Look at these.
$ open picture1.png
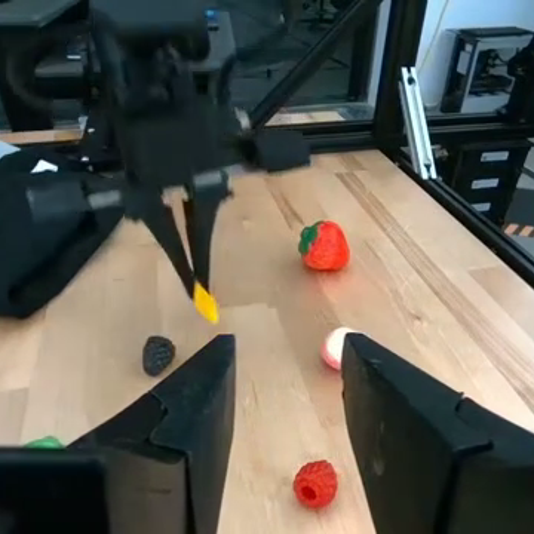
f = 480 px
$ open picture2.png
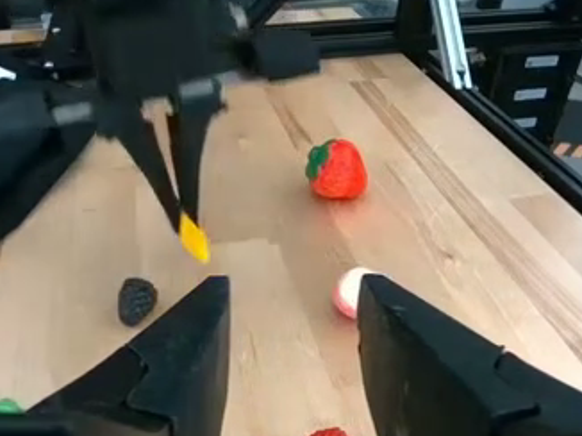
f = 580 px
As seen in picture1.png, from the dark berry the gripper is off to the right.
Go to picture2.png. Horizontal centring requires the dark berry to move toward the right.
